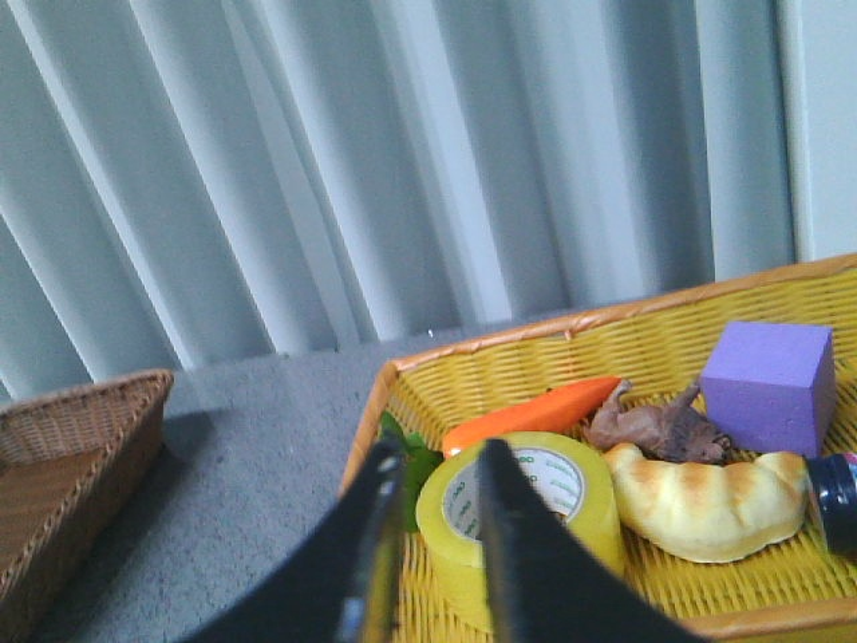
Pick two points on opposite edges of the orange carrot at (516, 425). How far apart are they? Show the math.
True size ≈ 12.8 cm
Opposite edges: (443, 452), (612, 391)
Size in pixels = √((612 - 443)² + (452 - 391)²) = 180 px
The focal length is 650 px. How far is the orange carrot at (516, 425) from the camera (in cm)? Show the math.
Distance = focal length × true size / size in pixels = 650 × 12.8 / 180 = 46.2 cm
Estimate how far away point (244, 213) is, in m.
0.707
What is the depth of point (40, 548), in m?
0.433
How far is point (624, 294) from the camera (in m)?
0.681
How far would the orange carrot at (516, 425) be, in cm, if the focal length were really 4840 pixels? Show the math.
Distance = focal length × true size / size in pixels = 4840 × 12.8 / 180 = 344.2 cm
